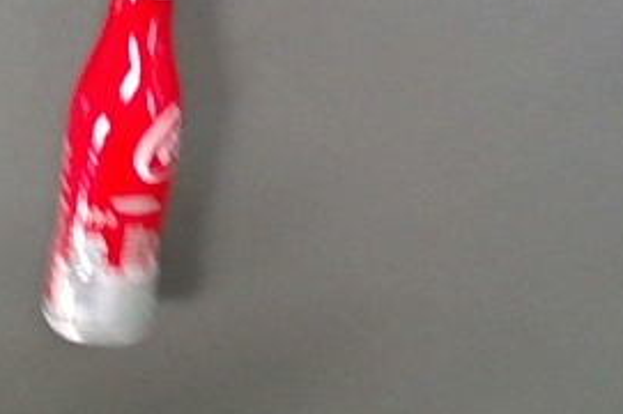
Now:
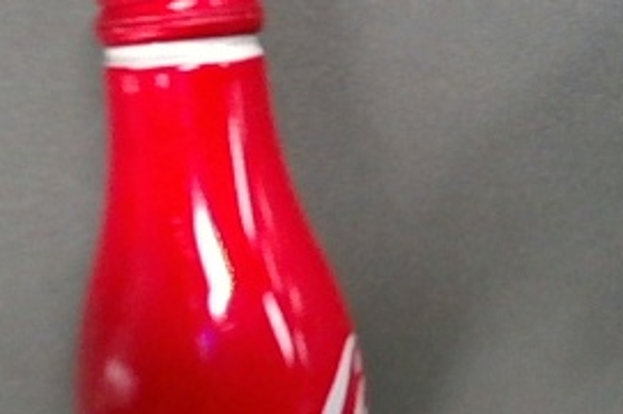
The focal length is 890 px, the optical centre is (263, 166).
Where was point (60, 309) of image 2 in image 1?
[71, 70]
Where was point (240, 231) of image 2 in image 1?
[141, 54]
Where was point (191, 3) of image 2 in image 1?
out of view
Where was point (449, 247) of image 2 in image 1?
[236, 90]
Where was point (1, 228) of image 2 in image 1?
[56, 30]
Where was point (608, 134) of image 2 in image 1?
[314, 62]
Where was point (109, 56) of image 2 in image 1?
out of view
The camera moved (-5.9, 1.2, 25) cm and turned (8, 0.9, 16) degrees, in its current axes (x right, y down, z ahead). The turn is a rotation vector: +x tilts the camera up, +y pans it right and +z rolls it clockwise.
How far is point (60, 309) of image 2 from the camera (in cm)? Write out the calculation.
Match in image 1: (71, 70)
Lens distortion: small
Corrected for the turn = (71, 70) rotated by (-8, -0.9, -16) degrees = (55, 252)
Disparity in y = 252 − 309 = -57 px
Pixels from centre = 252 − 166 = 86 px
Depth = (focal length × move down − pixels from centre × move ahead) ÷ disparity = (890 × 1.2 − 86 × 25) ÷ (-57) = (1068 − 2150) ÷ (-57) = -1082 ÷ (-57) = 19.0 cm
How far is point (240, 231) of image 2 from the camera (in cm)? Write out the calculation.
Match in image 1: (141, 54)
Lens distortion: small
Corrected for the turn = (141, 54) rotated by (-8, -0.9, -16) degrees = (119, 217)
Disparity in x = 119 − 240 = -121 px
Pixels from centre = 119 − 263 = -144 px
Depth = (focal length × move right − pixels from centre × move ahead) ÷ disparity = (890 × (-5.9) − (-144) × 25) ÷ (-121) = (-5251 − (-3600)) ÷ (-121) = -1651 ÷ (-121) = 13.6 cm
